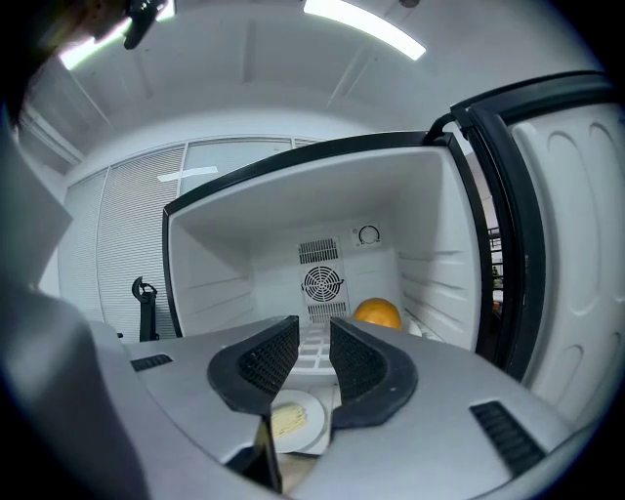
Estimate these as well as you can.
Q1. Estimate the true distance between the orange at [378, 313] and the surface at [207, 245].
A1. 29.6 centimetres

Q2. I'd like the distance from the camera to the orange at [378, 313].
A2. 17.7 centimetres

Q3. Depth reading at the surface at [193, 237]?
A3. 20.4 centimetres

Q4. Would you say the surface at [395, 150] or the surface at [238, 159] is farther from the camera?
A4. the surface at [238, 159]

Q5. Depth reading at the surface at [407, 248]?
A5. 23.9 centimetres

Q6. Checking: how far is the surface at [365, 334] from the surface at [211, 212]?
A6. 21.8 centimetres

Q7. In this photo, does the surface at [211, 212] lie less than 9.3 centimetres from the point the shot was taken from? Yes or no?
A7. no

